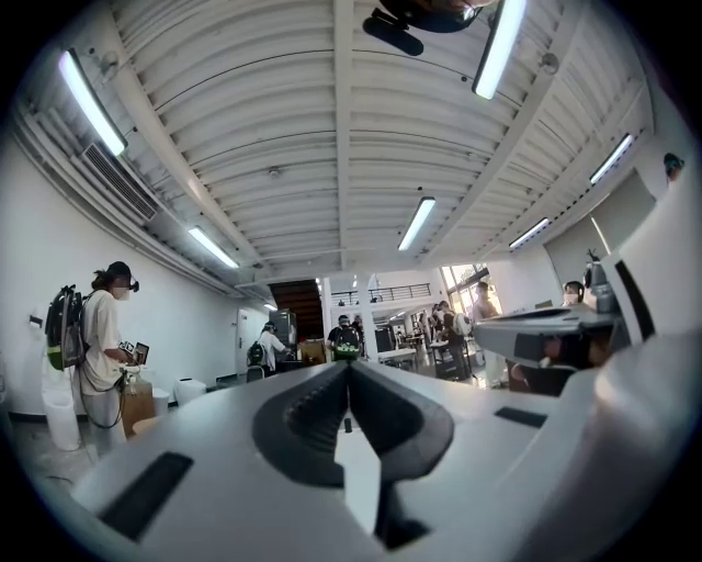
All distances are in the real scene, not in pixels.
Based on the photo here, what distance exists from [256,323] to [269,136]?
535.3 cm

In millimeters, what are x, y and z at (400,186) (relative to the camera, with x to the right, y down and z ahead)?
(659, -1209, 1902)

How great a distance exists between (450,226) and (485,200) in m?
0.76

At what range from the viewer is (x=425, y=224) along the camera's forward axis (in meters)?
2.69

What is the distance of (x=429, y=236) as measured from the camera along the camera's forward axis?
3057 mm

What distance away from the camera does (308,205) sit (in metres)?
2.07

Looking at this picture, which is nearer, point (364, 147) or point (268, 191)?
point (364, 147)

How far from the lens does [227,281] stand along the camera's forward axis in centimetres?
347.7

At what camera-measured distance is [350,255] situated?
345.2 cm

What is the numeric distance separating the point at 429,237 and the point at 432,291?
337.2 centimetres

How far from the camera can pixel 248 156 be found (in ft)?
4.17

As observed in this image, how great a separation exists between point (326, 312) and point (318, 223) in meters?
2.24

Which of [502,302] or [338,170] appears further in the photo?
[502,302]

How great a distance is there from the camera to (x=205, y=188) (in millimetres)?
1423

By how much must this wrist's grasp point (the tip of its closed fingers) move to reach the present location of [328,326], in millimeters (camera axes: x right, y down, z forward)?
(-503, 1043, 3683)

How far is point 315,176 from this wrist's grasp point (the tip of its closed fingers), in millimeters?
2019

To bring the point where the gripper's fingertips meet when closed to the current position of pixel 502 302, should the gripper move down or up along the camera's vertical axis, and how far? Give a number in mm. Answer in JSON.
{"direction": "down", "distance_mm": 760}

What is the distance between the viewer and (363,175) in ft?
5.64

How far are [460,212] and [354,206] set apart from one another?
170.0cm

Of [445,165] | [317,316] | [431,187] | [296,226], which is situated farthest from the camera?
[317,316]

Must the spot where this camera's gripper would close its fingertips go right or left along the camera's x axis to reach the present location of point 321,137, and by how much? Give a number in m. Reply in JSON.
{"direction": "left", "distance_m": 0.267}

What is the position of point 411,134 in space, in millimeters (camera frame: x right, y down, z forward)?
(622, -1456, 1272)

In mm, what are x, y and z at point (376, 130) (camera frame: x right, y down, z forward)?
(258, -1424, 1235)

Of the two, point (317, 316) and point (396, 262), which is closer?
point (396, 262)

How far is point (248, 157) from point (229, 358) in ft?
15.42

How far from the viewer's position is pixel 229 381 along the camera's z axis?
328.0 centimetres

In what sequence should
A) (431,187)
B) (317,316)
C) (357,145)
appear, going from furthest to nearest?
(317,316), (431,187), (357,145)
